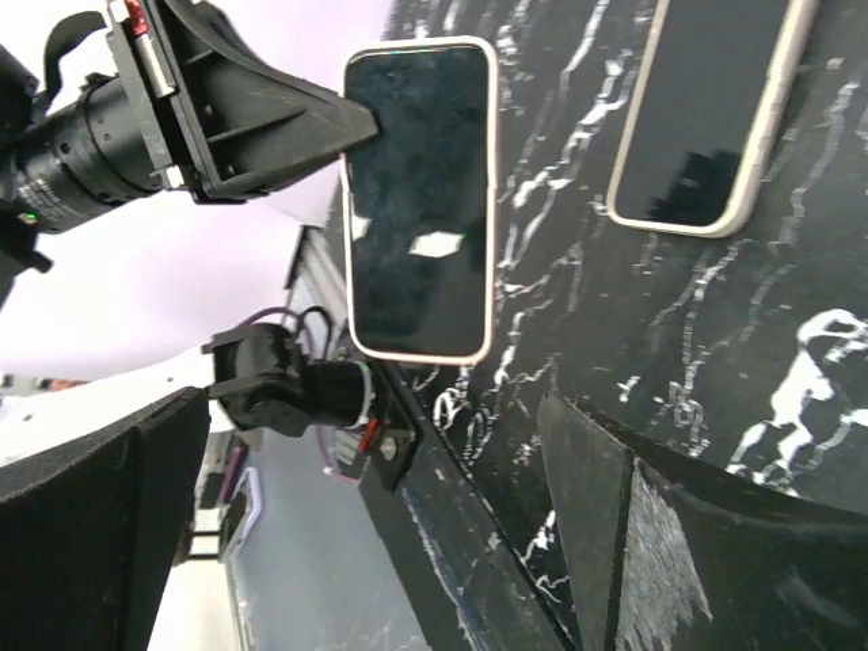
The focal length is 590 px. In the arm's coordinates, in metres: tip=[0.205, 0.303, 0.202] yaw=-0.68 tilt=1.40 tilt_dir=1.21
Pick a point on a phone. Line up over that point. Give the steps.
Phone: pixel (419, 175)
Going straight down, the gripper lands at: (786, 446)
Gap right in the picture: about -0.066 m
Gap up in the picture: about 0.126 m
Picture right, in the arm's axes = (cos(yaw), sin(yaw)) = (cos(-0.68), sin(-0.68)) = (0.778, -0.629)
Picture up, in the arm's axes = (-sin(yaw), cos(yaw)) = (0.629, 0.778)
Move = gap right * picture right + gap up * picture up = -0.066 * (0.778, -0.629) + 0.126 * (0.629, 0.778) = (0.028, 0.140) m
Goal = tip + move = (0.205, 0.303) + (0.028, 0.140) = (0.233, 0.443) m
Distance to move = sqrt(0.028^2 + 0.140^2) = 0.143 m
Lined up already (within 0.02 m)? 0.143 >= 0.02, so no
